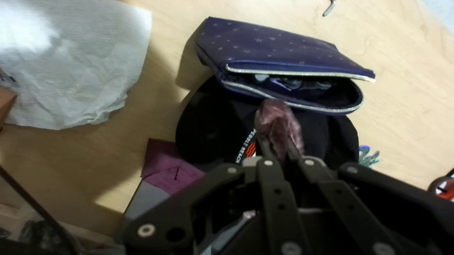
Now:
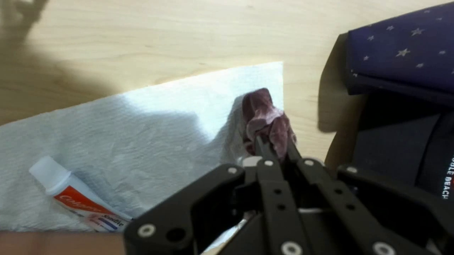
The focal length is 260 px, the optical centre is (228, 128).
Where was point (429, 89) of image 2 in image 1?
[206, 55]
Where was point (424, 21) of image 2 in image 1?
[249, 28]
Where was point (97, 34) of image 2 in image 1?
out of view
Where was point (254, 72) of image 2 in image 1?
[131, 12]
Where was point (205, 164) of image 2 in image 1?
[79, 64]
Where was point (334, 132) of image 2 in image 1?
[188, 90]
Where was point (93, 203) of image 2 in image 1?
out of view
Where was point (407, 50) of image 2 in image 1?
[220, 35]
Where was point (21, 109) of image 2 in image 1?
out of view
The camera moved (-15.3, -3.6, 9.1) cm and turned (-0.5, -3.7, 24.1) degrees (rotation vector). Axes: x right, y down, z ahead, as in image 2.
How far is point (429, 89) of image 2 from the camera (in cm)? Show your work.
Same point in image 1: (206, 55)
Lens distortion: small
Corrected for the turn = (206, 55) rotated by (0.5, 3.7, -24.1) degrees = (194, 65)
Disparity in x = 194 − 429 = -235 px
Pixels from centre = 194 − 228 = -34 px
Depth = (focal length × move right − pixels from centre × move ahead) / disparity = (260 × (-15.3) − (-34) × 9.1) / (-235) = (-3978 − (-309.4)) / (-235) = -3668.6 / (-235) = 15.6 cm
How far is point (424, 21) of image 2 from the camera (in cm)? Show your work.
Same point in image 1: (249, 28)
Lens distortion: small
Corrected for the turn = (249, 28) rotated by (0.5, 3.7, -24.1) degrees = (222, 22)
Disparity in x = 222 − 424 = -202 px
Pixels from centre = 222 − 228 = -6 px
Depth = (focal length × move right − pixels from centre × move ahead) / disparity = (260 × (-15.3) − (-6) × 9.1) / (-202) = (-3978 − (-54.6)) / (-202) = -3923.4 / (-202) = 19.4 cm
